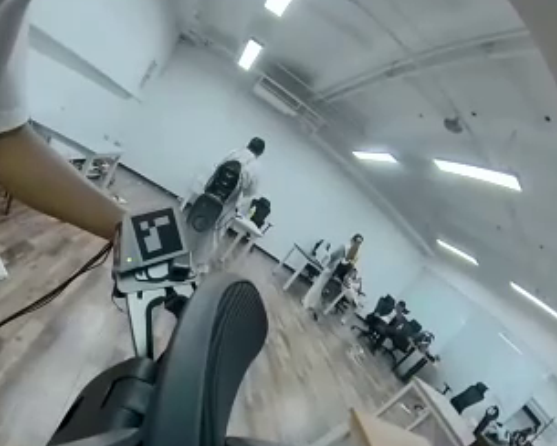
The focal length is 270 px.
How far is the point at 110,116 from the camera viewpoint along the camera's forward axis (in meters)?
4.199

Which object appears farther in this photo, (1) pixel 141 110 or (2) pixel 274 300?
(1) pixel 141 110

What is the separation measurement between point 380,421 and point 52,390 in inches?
59.84

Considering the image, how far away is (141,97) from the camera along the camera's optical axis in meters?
5.021

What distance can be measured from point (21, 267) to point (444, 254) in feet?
27.573

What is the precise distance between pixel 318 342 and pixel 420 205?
4618mm

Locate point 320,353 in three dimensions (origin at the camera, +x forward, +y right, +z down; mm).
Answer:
(3517, 638, 1714)

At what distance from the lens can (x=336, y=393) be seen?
9.181 feet

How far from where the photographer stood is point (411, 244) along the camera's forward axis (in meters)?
7.168

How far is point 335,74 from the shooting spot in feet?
14.660

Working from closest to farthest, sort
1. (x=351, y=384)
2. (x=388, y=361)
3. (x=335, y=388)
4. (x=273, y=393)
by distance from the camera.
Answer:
(x=273, y=393)
(x=335, y=388)
(x=351, y=384)
(x=388, y=361)

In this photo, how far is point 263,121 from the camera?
5891 millimetres

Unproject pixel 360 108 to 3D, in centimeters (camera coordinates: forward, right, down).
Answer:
(524.2, 154.3, -209.6)

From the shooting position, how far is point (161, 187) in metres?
5.579

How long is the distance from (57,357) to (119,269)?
1.270 m

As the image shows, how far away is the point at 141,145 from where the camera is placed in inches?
210.02

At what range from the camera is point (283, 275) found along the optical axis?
241.92 inches

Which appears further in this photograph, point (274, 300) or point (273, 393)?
point (274, 300)

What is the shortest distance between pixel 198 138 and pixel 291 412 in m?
5.256

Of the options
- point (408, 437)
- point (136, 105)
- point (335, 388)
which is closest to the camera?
point (408, 437)

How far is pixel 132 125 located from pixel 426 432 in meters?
7.487

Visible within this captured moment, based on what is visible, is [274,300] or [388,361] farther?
[388,361]

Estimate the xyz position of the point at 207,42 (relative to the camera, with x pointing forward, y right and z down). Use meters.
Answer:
(4.922, -1.132, -3.474)
